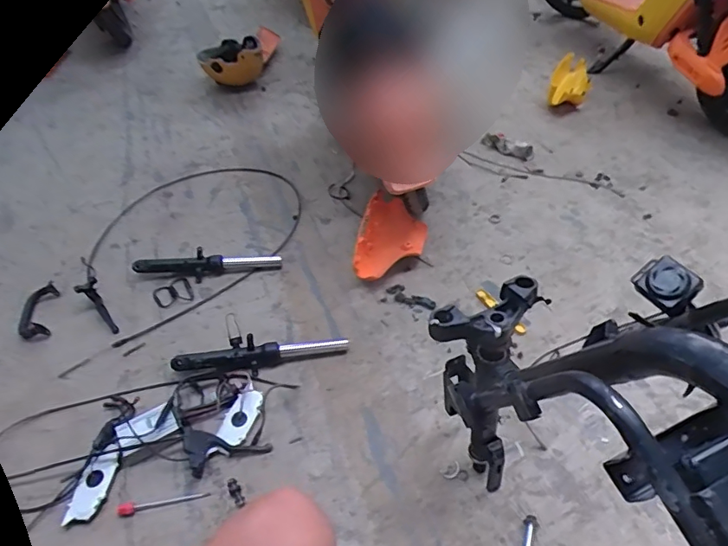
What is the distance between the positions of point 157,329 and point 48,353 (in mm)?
241

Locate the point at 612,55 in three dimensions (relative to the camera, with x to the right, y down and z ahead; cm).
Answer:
(102.2, -89.4, 203.9)

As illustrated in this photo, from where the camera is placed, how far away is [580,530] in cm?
83.1

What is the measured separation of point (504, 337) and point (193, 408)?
63.7 cm

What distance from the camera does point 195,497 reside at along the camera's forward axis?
88.7cm

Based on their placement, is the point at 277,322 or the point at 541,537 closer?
the point at 541,537

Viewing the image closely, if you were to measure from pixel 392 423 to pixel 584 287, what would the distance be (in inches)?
22.99

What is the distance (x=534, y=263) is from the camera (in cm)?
126.6

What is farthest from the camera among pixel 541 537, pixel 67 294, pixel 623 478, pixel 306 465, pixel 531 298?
pixel 67 294

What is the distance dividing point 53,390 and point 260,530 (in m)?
0.873

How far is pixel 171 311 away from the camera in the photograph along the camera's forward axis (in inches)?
46.92

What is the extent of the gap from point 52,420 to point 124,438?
209 mm

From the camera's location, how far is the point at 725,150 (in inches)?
63.59

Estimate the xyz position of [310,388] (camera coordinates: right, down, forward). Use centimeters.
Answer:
(-10.9, 23.3, 102.5)

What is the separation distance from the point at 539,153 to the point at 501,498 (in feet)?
3.626

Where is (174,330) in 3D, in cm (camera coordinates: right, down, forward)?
(-43.2, 13.0, 114.9)

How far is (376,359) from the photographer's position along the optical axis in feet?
3.555

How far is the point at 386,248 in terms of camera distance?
1.295 m

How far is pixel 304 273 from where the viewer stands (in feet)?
4.227

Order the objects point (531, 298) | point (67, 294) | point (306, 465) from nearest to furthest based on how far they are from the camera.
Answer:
point (531, 298) < point (306, 465) < point (67, 294)

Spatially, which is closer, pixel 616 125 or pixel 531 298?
pixel 531 298

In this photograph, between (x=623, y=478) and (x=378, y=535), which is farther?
(x=378, y=535)

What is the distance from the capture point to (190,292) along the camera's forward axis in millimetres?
1235
